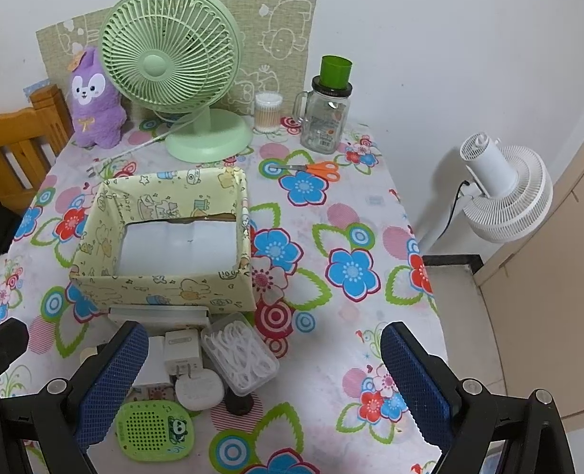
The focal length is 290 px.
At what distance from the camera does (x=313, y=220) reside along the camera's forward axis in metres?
0.452

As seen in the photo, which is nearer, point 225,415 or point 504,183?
point 225,415

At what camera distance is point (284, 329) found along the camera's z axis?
1.127 ft

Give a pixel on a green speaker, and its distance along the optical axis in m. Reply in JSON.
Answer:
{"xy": [155, 431], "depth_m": 0.240}

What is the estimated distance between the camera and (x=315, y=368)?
31.9cm

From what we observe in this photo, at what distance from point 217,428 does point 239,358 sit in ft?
0.284

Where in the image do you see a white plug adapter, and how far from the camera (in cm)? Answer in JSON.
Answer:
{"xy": [183, 352], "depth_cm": 27.9}

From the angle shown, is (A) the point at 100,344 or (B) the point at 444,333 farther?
(B) the point at 444,333

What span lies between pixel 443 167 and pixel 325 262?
629 millimetres

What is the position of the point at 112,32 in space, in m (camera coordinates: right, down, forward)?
(-0.232, -0.281, 0.266)

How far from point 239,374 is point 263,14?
0.592m

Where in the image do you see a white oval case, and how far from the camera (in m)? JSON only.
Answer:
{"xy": [200, 388], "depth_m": 0.271}

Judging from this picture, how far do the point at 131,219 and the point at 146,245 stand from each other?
0.159ft

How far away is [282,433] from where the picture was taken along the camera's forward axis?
0.882 feet

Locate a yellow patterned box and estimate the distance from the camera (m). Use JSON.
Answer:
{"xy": [167, 286], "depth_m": 0.266}

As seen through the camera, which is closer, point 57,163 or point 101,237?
point 101,237

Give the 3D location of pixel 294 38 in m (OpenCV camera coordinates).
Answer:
(0.014, -0.394, 0.486)

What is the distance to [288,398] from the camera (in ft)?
0.966

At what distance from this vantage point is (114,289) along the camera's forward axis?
10.36 inches

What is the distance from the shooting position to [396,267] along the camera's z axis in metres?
0.419

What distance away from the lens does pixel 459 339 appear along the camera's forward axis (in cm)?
113.4
